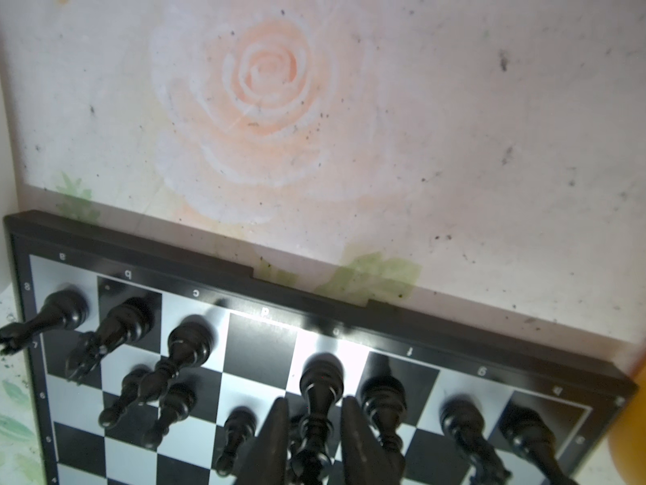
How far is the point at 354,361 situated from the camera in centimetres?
11.9

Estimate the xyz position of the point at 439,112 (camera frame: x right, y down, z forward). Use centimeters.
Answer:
(4.5, -4.7, 10.8)

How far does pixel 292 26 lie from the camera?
0.106 meters

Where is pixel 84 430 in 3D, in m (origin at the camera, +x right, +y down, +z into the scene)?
(-0.136, 0.100, 0.145)

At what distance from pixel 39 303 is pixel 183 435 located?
0.311 ft

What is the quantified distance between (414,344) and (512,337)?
49 millimetres

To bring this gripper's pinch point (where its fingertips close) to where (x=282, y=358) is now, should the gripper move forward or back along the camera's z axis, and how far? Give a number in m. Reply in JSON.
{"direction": "forward", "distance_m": 0.030}

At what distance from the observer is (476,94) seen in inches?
4.18

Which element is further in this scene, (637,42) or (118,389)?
(118,389)

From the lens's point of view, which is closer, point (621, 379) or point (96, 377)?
point (621, 379)

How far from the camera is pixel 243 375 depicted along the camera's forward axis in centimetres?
12.6

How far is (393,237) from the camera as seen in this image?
121 millimetres

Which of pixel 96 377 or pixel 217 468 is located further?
pixel 96 377

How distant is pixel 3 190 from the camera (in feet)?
0.392

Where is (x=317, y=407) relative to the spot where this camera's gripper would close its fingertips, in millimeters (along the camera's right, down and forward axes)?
(2, 5, 12)

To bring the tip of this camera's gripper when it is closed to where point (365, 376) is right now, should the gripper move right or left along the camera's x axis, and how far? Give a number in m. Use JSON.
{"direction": "right", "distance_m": 0.023}

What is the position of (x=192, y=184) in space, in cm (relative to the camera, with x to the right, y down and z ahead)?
(-6.0, -2.4, 12.3)

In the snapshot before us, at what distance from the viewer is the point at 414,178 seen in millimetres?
115

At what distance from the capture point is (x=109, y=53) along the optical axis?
4.44 inches

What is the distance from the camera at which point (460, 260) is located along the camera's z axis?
121 millimetres

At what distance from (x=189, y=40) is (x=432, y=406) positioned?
0.581 feet

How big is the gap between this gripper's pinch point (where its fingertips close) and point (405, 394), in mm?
51

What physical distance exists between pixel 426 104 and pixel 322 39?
0.150 ft

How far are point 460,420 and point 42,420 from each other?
0.226 metres

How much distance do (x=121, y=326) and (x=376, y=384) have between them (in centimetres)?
11.4
